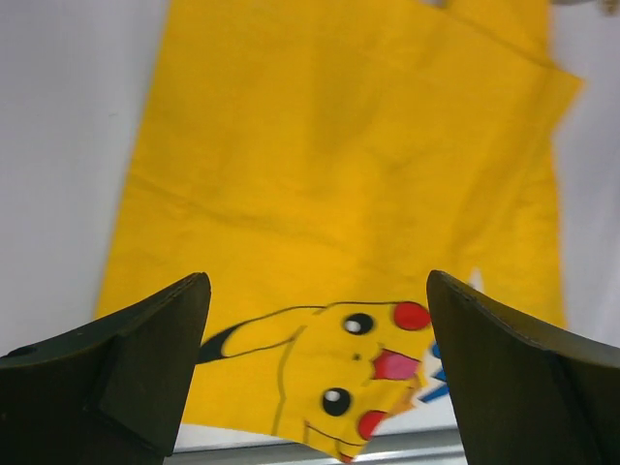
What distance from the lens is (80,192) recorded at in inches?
10.16

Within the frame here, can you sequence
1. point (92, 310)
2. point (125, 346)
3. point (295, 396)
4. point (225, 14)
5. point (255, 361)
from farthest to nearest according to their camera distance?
point (295, 396), point (255, 361), point (92, 310), point (225, 14), point (125, 346)

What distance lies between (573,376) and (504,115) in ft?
0.907

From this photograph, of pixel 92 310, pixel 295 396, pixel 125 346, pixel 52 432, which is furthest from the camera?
pixel 295 396

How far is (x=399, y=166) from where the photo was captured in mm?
291

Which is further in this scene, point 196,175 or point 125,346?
point 196,175

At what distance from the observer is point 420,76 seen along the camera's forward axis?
27.1 centimetres

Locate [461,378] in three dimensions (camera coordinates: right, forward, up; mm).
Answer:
(45, 114, -44)

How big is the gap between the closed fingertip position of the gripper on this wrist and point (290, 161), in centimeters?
14.7

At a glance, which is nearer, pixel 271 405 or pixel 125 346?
pixel 125 346

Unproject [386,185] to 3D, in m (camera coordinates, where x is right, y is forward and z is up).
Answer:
(0.055, 0.295, 0.037)

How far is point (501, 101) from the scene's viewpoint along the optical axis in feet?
0.944

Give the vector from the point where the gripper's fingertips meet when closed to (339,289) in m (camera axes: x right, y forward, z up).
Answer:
(0.020, 0.171, -0.028)

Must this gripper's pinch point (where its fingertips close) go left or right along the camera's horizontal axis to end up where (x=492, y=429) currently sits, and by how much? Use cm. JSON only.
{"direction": "right", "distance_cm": 4.3}

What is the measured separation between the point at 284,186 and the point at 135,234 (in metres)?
0.114

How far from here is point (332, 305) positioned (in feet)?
1.064

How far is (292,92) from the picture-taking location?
0.852 feet

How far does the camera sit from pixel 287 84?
0.845 feet

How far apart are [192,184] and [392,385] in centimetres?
26.5

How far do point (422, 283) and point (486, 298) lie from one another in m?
0.225

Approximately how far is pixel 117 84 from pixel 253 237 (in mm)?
136

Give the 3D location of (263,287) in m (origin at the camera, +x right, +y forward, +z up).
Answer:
(-0.041, 0.307, -0.044)

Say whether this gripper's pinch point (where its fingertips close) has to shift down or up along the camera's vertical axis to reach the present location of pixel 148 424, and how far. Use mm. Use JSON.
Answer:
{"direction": "down", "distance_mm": 31}

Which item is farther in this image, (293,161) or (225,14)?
(293,161)

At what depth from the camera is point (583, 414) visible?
6.1 cm

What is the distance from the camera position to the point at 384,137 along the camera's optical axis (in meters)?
0.282

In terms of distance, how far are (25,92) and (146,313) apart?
0.217 meters
